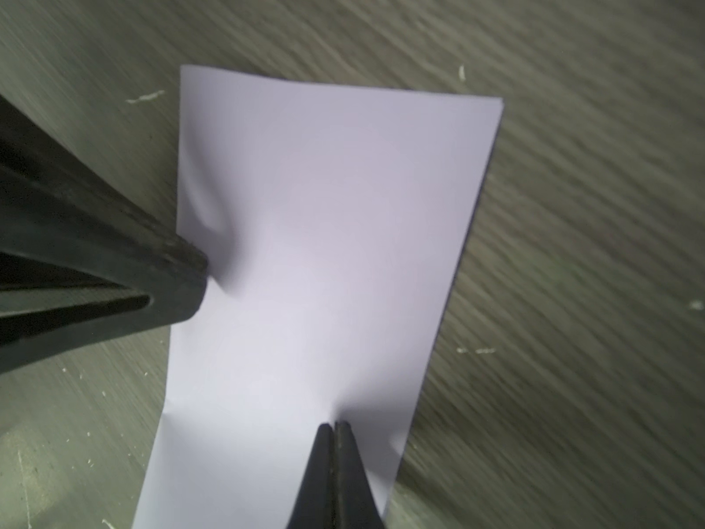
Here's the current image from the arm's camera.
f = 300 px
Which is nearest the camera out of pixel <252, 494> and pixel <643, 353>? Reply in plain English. Pixel <643, 353> is nearer.
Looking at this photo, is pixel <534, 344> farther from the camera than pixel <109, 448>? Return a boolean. False
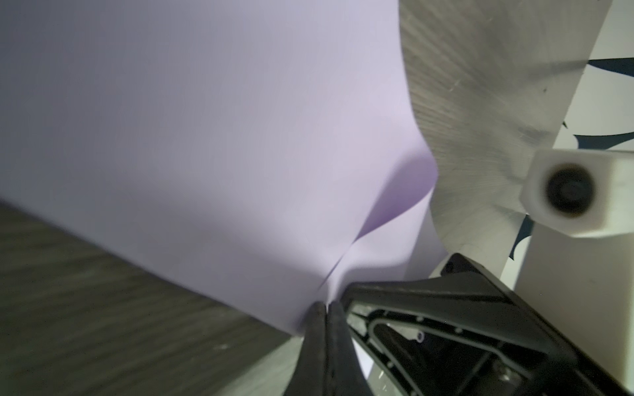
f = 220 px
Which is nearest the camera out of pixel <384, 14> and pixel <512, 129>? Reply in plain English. Pixel <384, 14> is nearer.
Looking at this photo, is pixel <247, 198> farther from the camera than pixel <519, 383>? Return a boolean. False
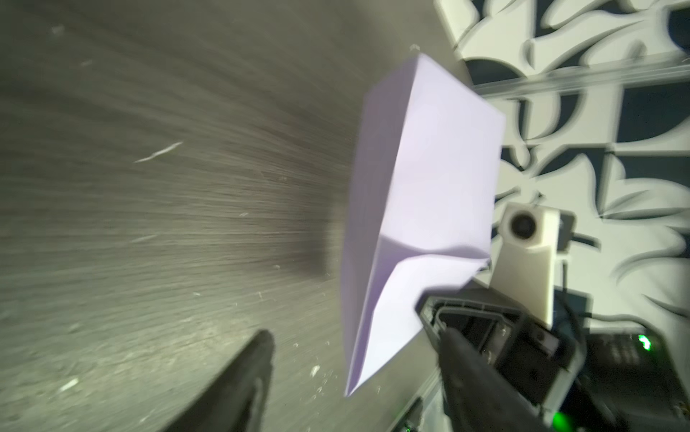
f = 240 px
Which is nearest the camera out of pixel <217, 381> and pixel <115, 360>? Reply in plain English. Pixel <217, 381> is nearer.
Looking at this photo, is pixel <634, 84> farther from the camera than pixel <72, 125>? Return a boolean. True
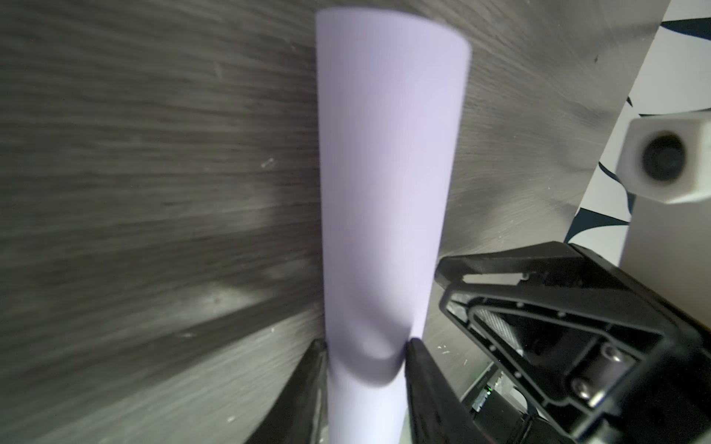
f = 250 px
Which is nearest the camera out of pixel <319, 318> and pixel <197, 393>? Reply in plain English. Pixel <197, 393> is nearer.
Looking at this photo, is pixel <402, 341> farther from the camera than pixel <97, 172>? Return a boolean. True
